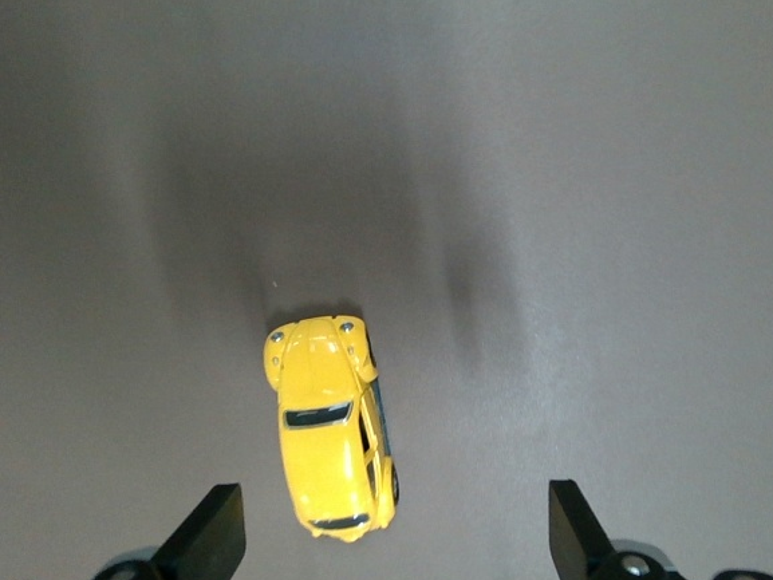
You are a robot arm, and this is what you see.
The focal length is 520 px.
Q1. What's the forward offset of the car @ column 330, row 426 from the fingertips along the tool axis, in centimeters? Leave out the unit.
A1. 4

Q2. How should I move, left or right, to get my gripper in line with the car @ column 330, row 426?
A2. left

